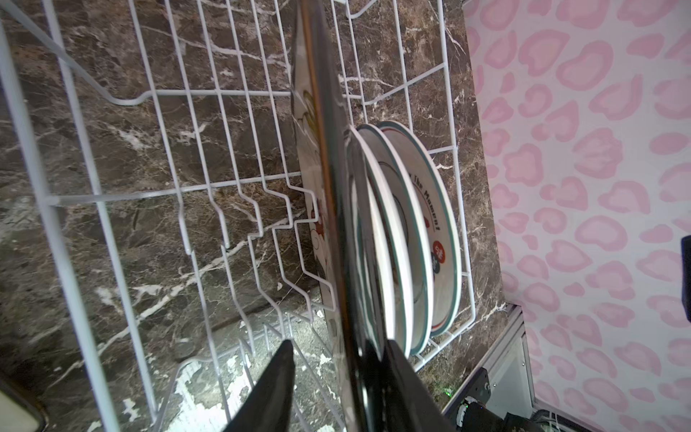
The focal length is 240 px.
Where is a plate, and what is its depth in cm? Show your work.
Position in the image: (430, 191)
Edge pixels: (405, 127), (453, 318)
Span in pixels = √((453 − 405)² + (318 − 127)²) = 197 px
Physical span ≈ 13.6 cm
Distance = focal length × physical span ÷ span in pixels = 240 × 13.6 ÷ 197 = 16.6 cm
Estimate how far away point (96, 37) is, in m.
0.199
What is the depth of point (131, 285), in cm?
21.2
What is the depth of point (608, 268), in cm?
49.7
